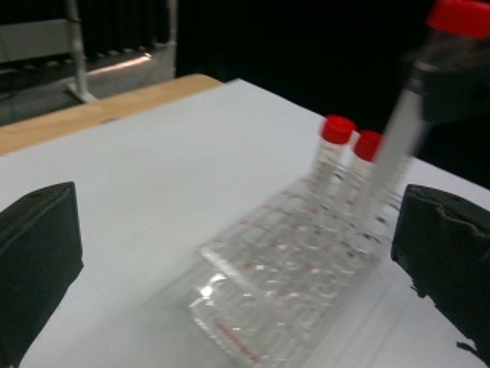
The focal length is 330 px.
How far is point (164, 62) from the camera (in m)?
2.351
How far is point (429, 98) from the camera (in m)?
0.135
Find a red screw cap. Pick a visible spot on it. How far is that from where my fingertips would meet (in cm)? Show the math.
Where the fingertips would meet: pixel (233, 206), depth: about 11.4 cm
Red screw cap: pixel (339, 126), depth: about 21.5 cm
Ahead = object depth - fingertip depth = 21.5 - 11.4 = 10.1 cm
Right of the fingertips: about 7.7 cm
Down from the fingertips: about -4.5 cm
Total distance = sqrt(ahead^2 + right^2 + down^2) = sqrt(10.1^2 + 7.7^2 + (-4.5)^2) = 13.5 cm
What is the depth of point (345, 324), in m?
0.245
